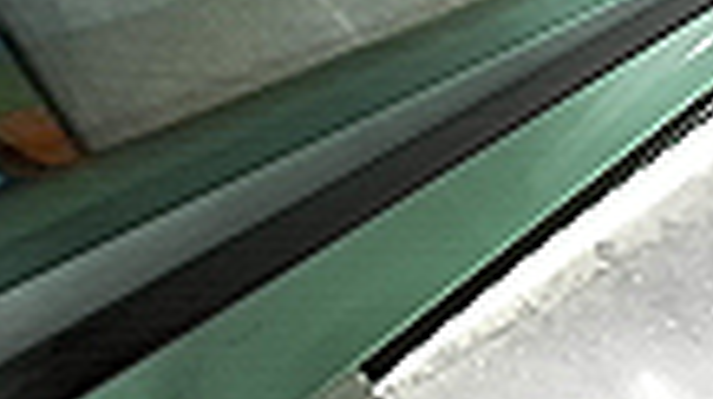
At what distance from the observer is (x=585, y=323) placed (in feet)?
3.705

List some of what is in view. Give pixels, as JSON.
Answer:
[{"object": "green-edged glass panel", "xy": [500, 219]}]

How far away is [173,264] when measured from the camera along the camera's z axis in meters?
0.150

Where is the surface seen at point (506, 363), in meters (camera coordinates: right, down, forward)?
(0.327, 0.356, 1.269)

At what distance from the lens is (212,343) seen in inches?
5.81

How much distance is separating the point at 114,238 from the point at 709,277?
1.025 metres

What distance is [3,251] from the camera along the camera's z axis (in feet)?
0.448

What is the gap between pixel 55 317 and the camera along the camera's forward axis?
0.441 feet

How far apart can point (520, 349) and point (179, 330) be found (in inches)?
47.77

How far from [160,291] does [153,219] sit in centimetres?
1.7

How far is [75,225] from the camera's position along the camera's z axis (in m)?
0.142

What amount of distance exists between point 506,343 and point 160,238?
1.216 metres

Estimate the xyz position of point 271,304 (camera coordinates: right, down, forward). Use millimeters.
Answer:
(-22, 27, 155)

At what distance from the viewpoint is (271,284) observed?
0.496 feet

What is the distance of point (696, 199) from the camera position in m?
0.930
